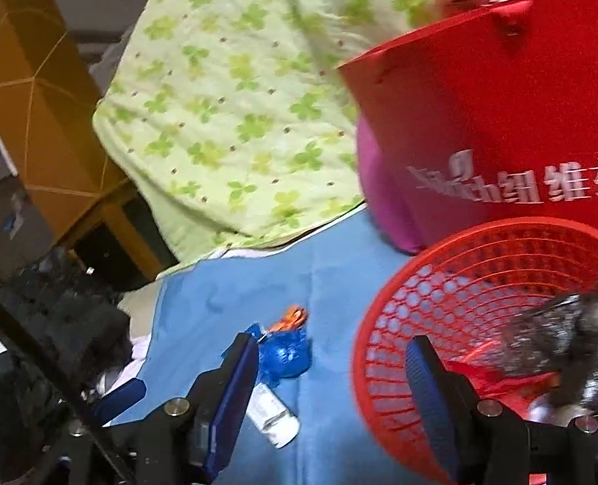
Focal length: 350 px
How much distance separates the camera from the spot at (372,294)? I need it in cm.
~52.8 centimeters.
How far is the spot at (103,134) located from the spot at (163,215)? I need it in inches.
~16.6 inches.
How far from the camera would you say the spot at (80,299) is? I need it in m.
~0.931 meters.
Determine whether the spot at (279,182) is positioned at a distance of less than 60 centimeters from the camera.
No.
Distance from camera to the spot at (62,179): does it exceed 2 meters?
No.
